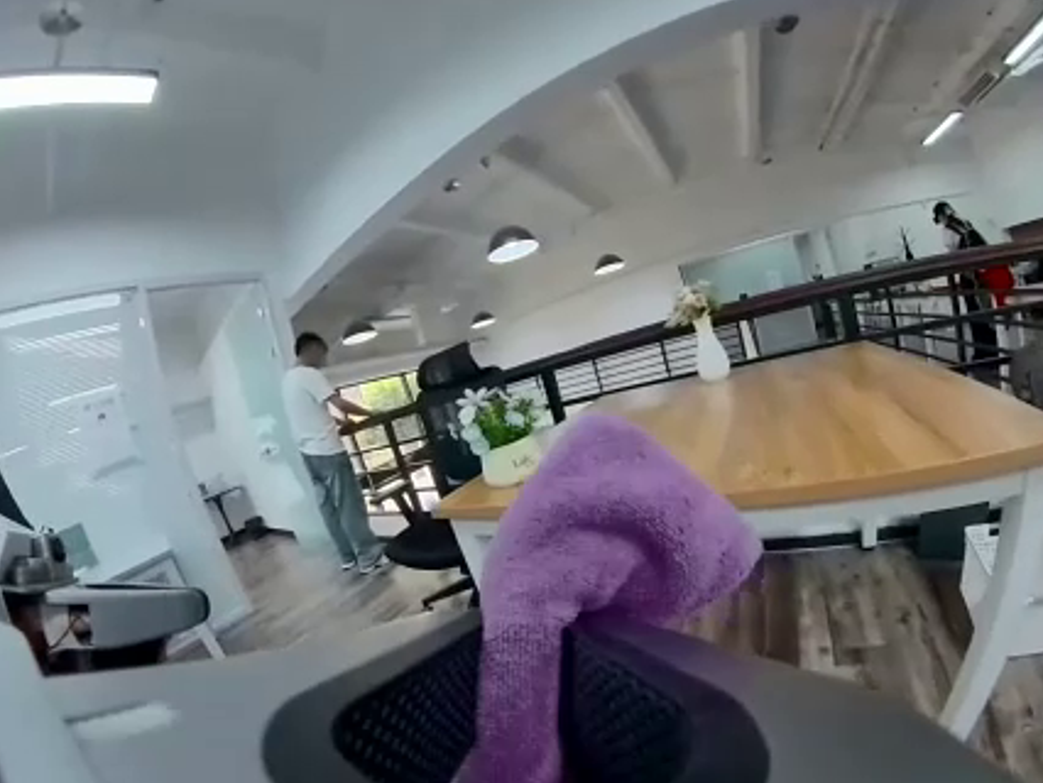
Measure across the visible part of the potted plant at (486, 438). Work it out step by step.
Real size ≈ 13.6 cm
Endpoints: (463, 440), (531, 435)
Size in the image = sqrt((531 - 463)^2 + (440 - 435)^2) = 68 px
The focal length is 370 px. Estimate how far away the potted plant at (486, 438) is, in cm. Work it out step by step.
Distance from the camera = focal length * real size / size in the image = 370 * 13.6 / 68 = 74.0 cm
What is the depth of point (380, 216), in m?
2.033
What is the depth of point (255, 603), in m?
2.212
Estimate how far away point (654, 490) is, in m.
0.103
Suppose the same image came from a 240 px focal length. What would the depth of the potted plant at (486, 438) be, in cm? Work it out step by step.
Distance from the camera = focal length * real size / size in the image = 240 * 13.6 / 68 = 48.0 cm
